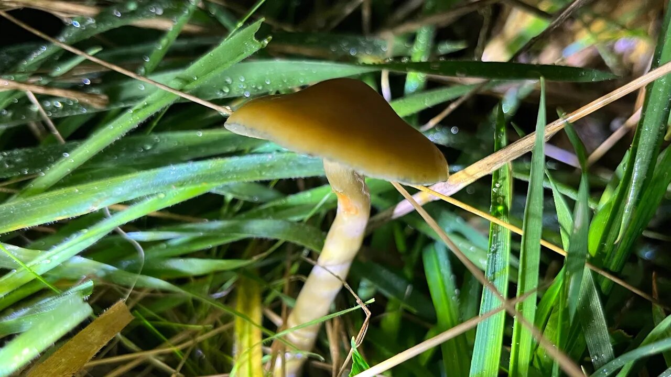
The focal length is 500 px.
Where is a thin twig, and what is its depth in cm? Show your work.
Position in the image: (45, 117)
Edges: (28, 90), (63, 143)
Size in the image = sqrt((63 - 28)^2 + (143 - 90)^2) = 64 px
Physical size: about 1.3 cm
Distance from the camera = focal length * physical size / size in the image = 500 * 1.3 / 64 = 10.2 cm
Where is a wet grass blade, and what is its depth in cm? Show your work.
Position in the image: (150, 106)
Edges: (19, 197), (258, 28)
Size in the image = sqrt((258 - 19)^2 + (197 - 28)^2) = 293 px
Physical size: about 5.7 cm
Distance from the camera = focal length * physical size / size in the image = 500 * 5.7 / 293 = 9.7 cm
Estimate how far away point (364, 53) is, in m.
0.130
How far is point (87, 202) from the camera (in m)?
0.093
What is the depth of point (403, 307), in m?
0.114
